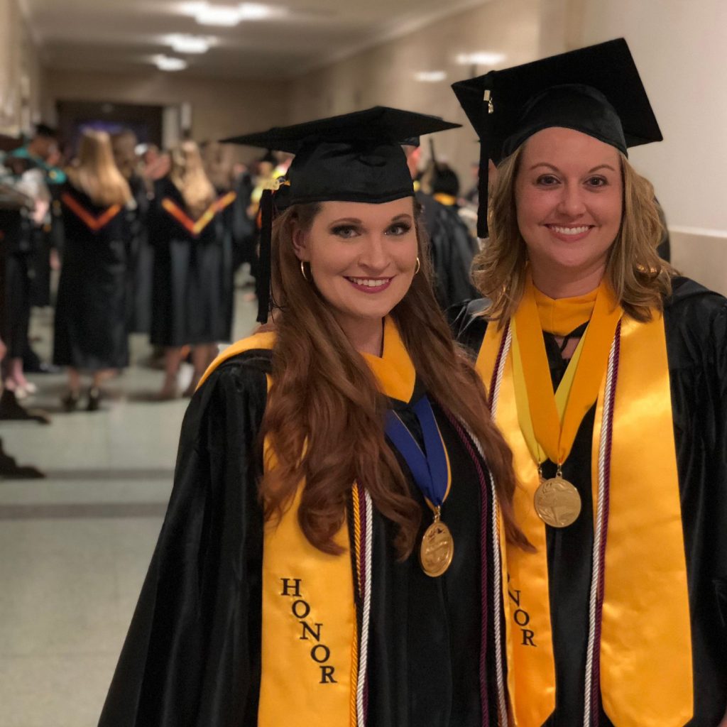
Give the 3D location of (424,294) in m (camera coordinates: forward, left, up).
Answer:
(2.02, -0.11, 0.13)

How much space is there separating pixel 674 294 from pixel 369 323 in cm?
67

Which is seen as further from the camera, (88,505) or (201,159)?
(201,159)

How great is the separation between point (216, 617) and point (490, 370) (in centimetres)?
79

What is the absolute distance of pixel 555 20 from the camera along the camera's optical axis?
844 cm

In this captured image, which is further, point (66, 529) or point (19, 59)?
point (19, 59)

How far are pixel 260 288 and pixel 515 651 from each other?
840 millimetres

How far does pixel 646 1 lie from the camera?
457 centimetres

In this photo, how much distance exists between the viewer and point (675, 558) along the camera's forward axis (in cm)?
202

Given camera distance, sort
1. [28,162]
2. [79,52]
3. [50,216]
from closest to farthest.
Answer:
[28,162] → [50,216] → [79,52]

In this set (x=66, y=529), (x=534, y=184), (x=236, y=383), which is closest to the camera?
(x=236, y=383)

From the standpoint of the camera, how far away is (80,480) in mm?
6031

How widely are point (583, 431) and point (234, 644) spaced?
792 mm

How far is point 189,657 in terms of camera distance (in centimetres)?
176

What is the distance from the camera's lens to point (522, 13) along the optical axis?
994cm

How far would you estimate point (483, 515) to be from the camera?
6.18 ft

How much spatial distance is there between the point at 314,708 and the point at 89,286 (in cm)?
661

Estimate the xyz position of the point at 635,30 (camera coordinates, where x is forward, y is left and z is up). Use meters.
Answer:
(4.68, -1.18, 1.45)

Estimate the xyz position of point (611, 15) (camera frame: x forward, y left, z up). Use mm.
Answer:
(5141, -1186, 1661)

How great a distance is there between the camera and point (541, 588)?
2.01m

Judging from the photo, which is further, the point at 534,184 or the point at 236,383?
the point at 534,184

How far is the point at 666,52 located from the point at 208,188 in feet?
15.0

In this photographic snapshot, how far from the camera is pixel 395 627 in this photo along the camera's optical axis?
71.1 inches
